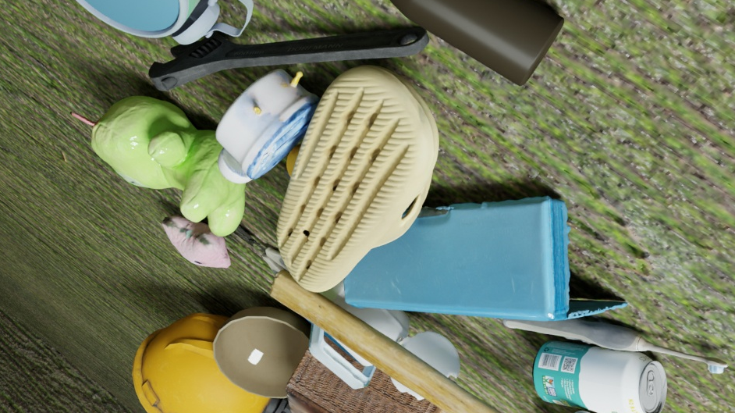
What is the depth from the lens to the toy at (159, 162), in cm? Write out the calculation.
Edge pixels: (94, 122), (243, 216)
True span parallel to the image plane: about 18.4 cm
Apparent span = sqrt((243 - 94)^2 + (216 - 122)^2) = 176 px
Focal length: about 720 px
Depth = focal length * true span / apparent span = 720 * 18.4 / 176 = 75.3 cm
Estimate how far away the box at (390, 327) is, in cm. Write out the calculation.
Edge pixels: (321, 293), (460, 361)
True span parallel to the image plane: about 16.1 cm
Apparent span = sqrt((460 - 321)^2 + (361 - 293)^2) = 155 px
Depth = focal length * true span / apparent span = 720 * 16.1 / 155 = 74.8 cm
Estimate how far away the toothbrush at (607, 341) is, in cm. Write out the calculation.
Edge pixels: (506, 320), (724, 368)
True span parallel to the image plane: about 18.5 cm
Apparent span = sqrt((724 - 506)^2 + (368 - 320)^2) = 223 px
Depth = focal length * true span / apparent span = 720 * 18.5 / 223 = 59.7 cm
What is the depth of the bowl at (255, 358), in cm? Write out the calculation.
Edge pixels: (212, 348), (308, 348)
True span parallel to the image plane: about 13.4 cm
Apparent span = 308 - 212 = 96 px
Depth = focal length * true span / apparent span = 720 * 13.4 / 96 = 100.5 cm
